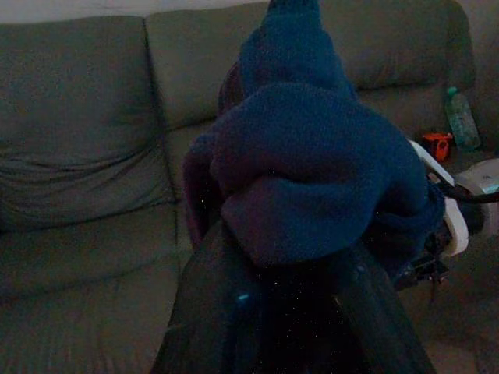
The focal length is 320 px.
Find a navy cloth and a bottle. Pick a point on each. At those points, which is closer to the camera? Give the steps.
Navy cloth: at (306, 171), depth ~ 6.1 cm
Bottle: at (460, 117), depth ~ 112.4 cm
Compare the depths: 6.1 < 112.4
Closer to the camera: navy cloth
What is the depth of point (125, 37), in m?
0.893
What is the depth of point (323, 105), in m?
0.063
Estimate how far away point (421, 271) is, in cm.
25.4
